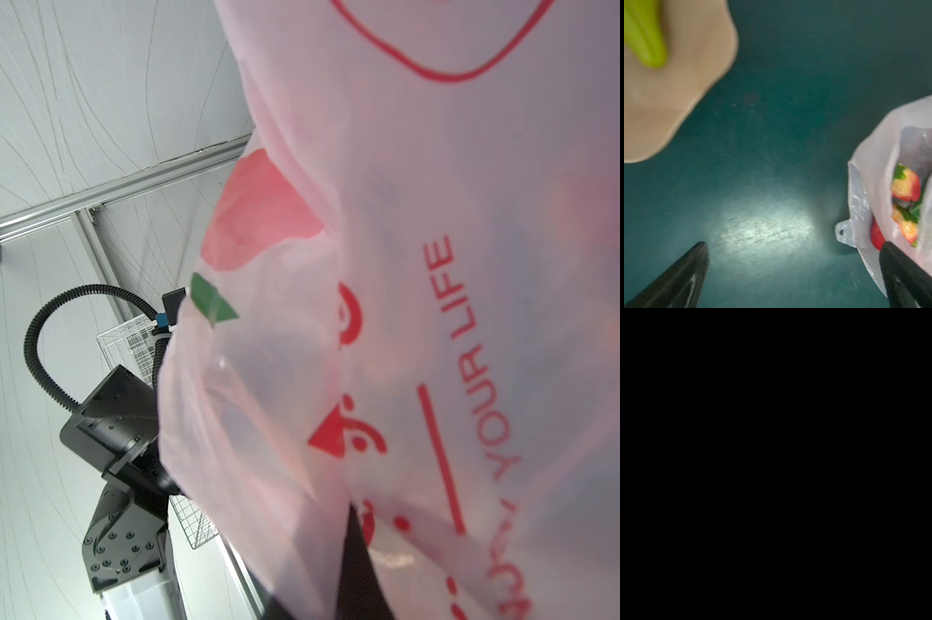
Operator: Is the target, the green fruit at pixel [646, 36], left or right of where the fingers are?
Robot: left
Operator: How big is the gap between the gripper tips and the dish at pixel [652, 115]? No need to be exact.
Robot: 16 cm
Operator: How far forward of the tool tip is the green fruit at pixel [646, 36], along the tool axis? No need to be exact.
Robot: 11 cm
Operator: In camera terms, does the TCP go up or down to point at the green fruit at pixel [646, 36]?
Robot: up
